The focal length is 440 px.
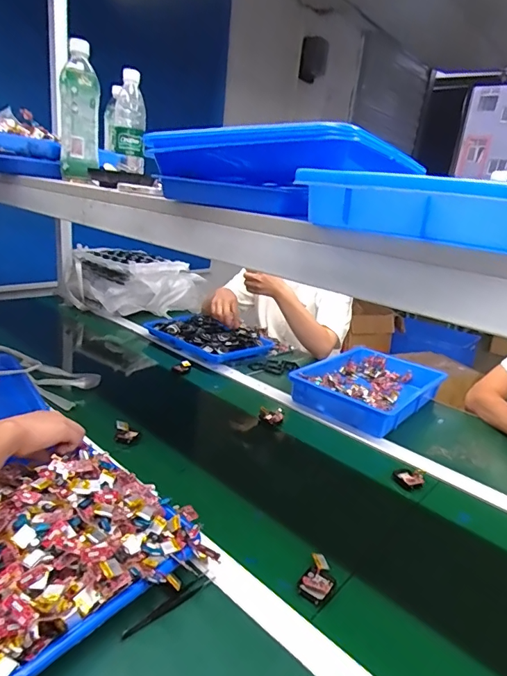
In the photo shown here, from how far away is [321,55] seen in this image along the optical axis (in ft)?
8.189

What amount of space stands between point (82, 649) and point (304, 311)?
2.886 ft

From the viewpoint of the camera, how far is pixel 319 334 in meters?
1.189

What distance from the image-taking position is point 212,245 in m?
0.503

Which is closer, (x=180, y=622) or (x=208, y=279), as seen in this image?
(x=180, y=622)

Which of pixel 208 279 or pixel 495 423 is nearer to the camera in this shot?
pixel 495 423

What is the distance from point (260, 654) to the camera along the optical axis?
438 mm

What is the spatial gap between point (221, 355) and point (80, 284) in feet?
1.970

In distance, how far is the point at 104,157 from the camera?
2.632ft

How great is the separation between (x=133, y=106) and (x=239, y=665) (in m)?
0.925

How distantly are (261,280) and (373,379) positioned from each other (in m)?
0.377

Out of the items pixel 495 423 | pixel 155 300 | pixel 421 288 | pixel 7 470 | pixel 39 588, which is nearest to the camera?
pixel 421 288

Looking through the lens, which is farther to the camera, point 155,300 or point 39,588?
point 155,300

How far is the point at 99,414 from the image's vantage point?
3.168ft

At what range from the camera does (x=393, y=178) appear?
30.3 centimetres

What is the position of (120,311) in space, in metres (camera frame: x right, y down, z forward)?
(-0.411, -0.081, 1.375)

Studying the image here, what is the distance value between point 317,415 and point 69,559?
0.591 metres

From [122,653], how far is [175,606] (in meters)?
0.070

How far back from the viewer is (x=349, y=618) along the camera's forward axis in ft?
1.608

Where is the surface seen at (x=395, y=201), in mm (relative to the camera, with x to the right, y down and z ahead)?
(108, -104, 338)

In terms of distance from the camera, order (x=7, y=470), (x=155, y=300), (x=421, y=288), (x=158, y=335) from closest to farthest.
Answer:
(x=421, y=288) < (x=7, y=470) < (x=158, y=335) < (x=155, y=300)

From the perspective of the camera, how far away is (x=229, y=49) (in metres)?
2.185

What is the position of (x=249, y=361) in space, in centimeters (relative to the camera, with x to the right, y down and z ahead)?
(-1.0, 6.0, 114.3)
